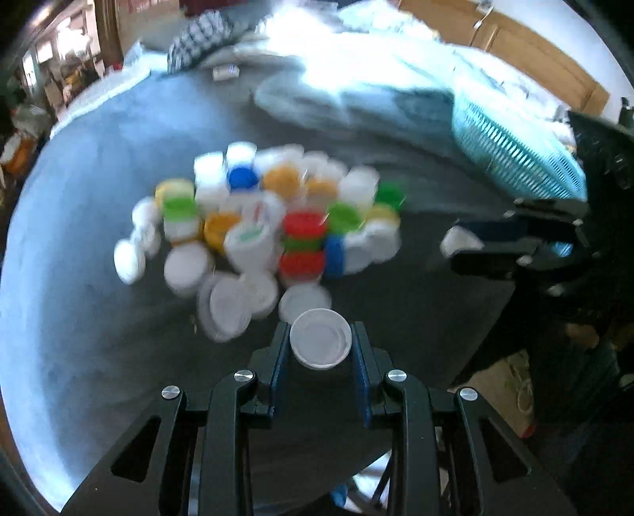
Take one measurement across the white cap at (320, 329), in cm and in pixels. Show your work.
Physical span ~ 3.0 cm
Opposite edges: (320, 308), (320, 370)
Apparent span = 370 - 308 = 62 px
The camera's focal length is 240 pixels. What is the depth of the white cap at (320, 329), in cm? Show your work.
Distance = focal length * physical span / apparent span = 240 * 3.0 / 62 = 11.6 cm
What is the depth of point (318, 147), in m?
0.249
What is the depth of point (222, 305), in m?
0.130
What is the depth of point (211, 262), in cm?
15.0
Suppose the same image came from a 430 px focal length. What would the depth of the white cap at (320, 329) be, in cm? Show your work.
Distance = focal length * physical span / apparent span = 430 * 3.0 / 62 = 20.8 cm
